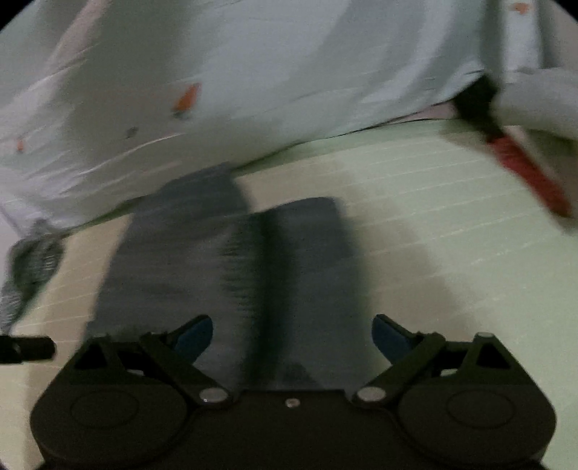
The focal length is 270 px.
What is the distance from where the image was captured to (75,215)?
1.534 feet

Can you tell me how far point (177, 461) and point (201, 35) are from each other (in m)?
0.441

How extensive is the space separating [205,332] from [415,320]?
0.578 feet

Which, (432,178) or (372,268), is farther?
(432,178)

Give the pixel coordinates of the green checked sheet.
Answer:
(434, 224)

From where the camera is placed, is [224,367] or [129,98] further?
[129,98]

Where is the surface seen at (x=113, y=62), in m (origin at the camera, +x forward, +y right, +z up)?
(0.263, -0.278, 0.288)

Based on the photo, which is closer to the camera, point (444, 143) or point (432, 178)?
point (432, 178)

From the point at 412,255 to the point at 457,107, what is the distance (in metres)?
0.457

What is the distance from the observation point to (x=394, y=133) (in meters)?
0.476

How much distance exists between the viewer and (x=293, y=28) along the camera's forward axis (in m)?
0.295

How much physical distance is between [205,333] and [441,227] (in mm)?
275

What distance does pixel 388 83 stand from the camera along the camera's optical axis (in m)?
0.410

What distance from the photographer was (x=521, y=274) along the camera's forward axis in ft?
0.673

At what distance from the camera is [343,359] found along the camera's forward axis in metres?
0.196

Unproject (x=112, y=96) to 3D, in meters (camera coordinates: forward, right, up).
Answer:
(0.306, -0.295, 0.249)

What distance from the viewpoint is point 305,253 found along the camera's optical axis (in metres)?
0.274

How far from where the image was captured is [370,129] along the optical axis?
0.509 m
